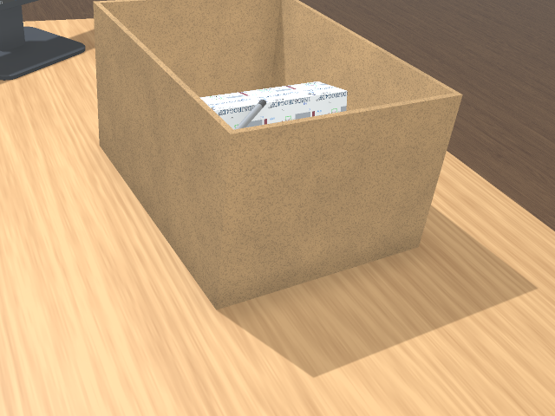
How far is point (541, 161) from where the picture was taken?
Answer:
311.4 centimeters
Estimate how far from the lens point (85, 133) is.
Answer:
103.0 centimeters
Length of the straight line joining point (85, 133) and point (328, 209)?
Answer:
47.8 centimeters
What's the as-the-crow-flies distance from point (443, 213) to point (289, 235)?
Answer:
32.0 centimeters
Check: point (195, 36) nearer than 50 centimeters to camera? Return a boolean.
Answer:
False
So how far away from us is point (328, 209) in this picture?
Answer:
73.7 centimeters
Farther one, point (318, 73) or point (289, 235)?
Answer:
Point (318, 73)
